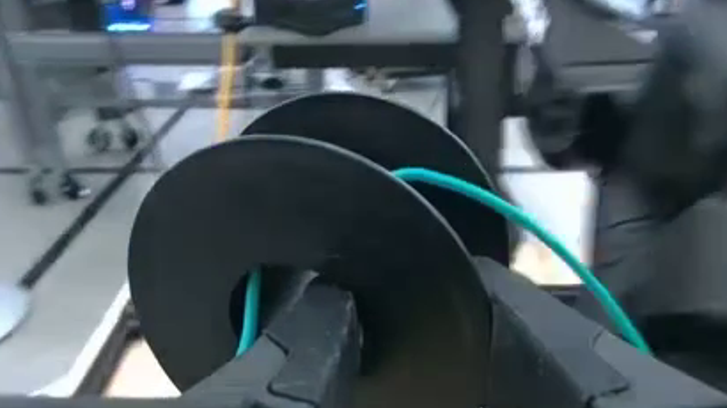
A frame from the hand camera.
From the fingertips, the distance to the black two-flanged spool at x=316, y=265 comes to 2.8 centimetres.
